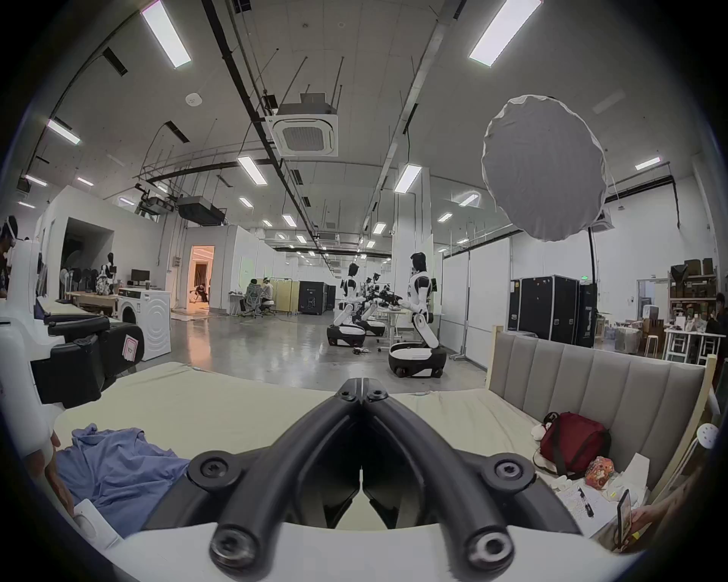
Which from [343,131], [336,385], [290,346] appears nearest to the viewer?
[336,385]

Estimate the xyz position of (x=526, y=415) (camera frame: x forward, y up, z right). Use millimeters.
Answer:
(673, -554, 725)

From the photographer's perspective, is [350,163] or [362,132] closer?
[362,132]

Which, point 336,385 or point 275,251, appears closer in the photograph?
point 336,385

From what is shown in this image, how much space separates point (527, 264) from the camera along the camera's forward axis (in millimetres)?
6245

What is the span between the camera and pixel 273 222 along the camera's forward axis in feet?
27.028

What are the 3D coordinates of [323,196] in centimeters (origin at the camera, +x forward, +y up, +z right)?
(802.8, 383.2, -161.6)

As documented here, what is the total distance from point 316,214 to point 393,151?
5.730 metres

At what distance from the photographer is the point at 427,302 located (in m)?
2.522

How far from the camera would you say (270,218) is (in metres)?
8.131

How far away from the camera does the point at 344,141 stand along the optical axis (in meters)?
4.996

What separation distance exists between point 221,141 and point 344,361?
6.274 metres

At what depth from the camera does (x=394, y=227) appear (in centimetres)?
632.1

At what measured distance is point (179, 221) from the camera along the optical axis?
18.183ft

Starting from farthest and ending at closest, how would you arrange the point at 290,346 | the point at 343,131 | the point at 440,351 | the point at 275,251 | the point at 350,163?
the point at 275,251, the point at 350,163, the point at 343,131, the point at 290,346, the point at 440,351

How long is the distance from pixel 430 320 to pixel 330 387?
146.6 centimetres

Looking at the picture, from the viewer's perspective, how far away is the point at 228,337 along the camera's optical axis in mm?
3706

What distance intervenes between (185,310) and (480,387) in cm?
825.3

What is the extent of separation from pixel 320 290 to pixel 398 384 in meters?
6.284

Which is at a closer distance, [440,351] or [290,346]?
[440,351]

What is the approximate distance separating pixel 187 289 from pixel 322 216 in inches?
248.57

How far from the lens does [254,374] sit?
220.6 cm

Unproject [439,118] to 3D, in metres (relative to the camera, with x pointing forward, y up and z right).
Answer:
(3.737, 4.015, 1.744)
